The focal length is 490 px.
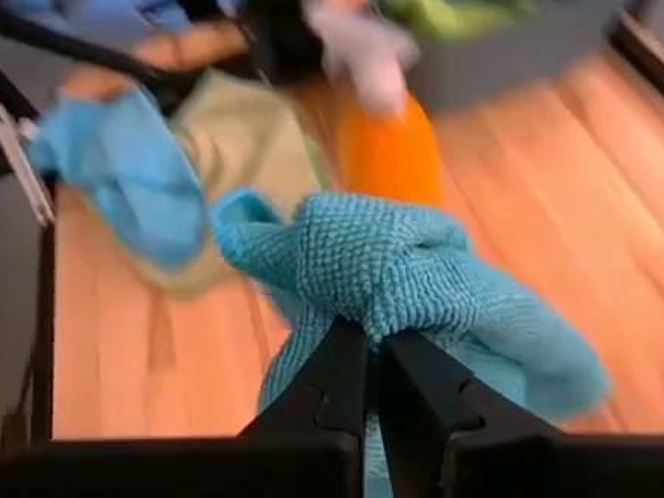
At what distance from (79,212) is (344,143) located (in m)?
0.409

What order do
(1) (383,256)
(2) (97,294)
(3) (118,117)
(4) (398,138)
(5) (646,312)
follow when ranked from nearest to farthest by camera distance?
(1) (383,256), (4) (398,138), (5) (646,312), (2) (97,294), (3) (118,117)

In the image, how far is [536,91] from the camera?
0.589 m

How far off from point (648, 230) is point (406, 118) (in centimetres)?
29.2

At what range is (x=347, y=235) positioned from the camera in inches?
4.27

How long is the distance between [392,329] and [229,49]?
2.344 feet

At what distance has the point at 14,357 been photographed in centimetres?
154.7

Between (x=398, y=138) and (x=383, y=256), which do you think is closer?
(x=383, y=256)

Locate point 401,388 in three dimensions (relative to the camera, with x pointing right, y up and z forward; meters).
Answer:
(0.011, -0.022, 0.078)

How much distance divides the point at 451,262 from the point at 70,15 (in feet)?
9.783

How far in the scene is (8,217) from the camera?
6.151 ft

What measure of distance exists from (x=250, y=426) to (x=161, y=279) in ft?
1.631

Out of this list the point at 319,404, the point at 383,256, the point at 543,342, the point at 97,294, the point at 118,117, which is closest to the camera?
the point at 319,404

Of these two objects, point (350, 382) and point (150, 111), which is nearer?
point (350, 382)

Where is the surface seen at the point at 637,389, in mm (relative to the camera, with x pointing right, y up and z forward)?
(254, -117, 405)

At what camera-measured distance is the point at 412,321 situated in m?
0.097

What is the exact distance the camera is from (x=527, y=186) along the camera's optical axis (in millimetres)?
524

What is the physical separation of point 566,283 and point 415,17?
0.331 meters

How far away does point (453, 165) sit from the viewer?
55.5 cm

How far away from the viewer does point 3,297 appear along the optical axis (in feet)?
5.507

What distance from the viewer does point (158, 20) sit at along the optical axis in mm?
2311

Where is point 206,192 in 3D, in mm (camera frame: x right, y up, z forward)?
(-137, 61, 535)

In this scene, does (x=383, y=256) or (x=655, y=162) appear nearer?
(x=383, y=256)
